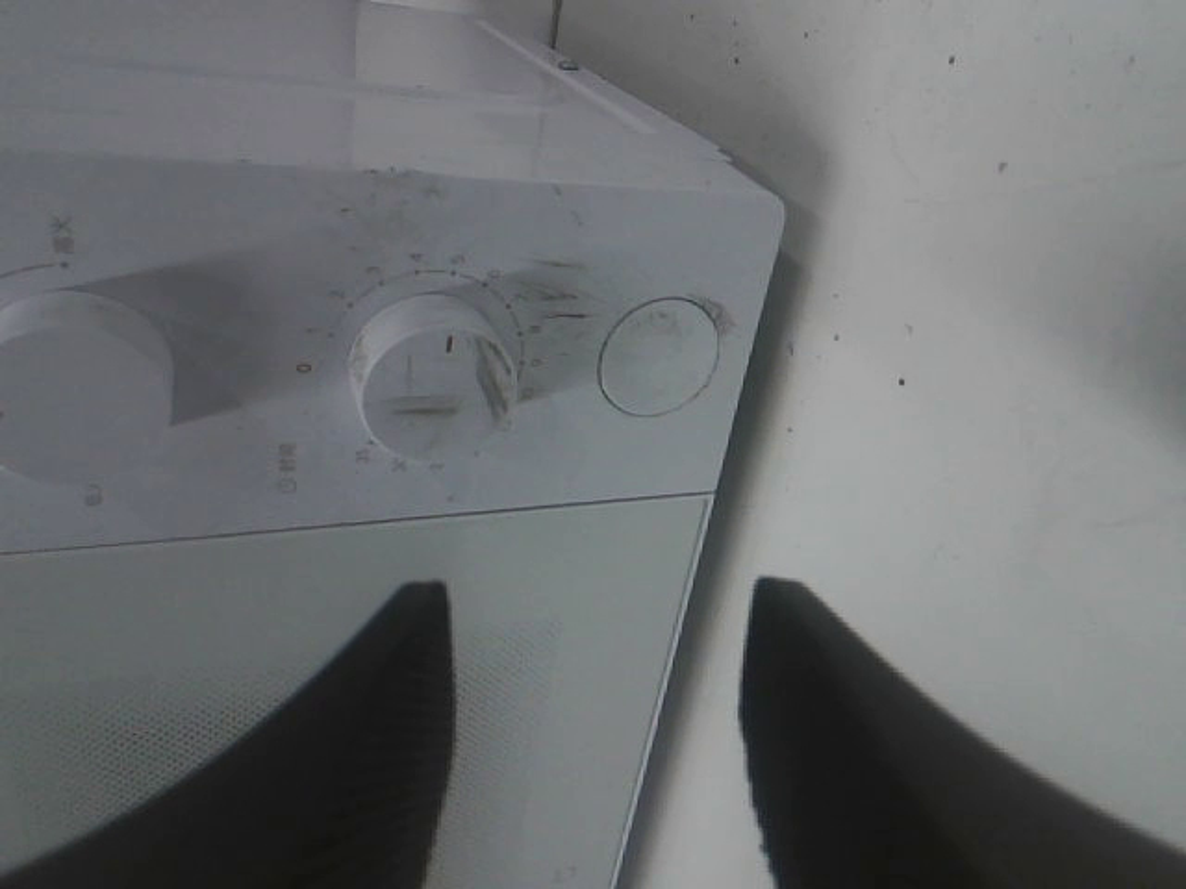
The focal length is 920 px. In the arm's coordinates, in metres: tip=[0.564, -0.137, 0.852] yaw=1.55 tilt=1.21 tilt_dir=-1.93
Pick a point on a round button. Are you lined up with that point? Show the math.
Round button: pixel (660, 352)
Spot straight below the gripper: (1171, 579)
Offset right in the picture ≈ -0.112 m
Offset up in the picture ≈ 0.040 m
Picture right, in the arm's axes = (cos(yaw), sin(yaw)) = (cos(1.55), sin(1.55)) = (0.021, 1.000)
Picture up, in the arm's axes = (-sin(yaw), cos(yaw)) = (-1.000, 0.021)
Move = offset right · picture right + offset up · picture up = -0.112 · (0.021, 1.000) + 0.040 · (-1.000, 0.021) = (-0.042, -0.111) m
New position = tip + move = (0.564, -0.137) + (-0.042, -0.111) = (0.522, -0.248) m
Length of the move = √((-0.042)² + (-0.111)²) = 0.119 m
Lined up (within 0.02 m)? 0.119 ≥ 0.02, so no
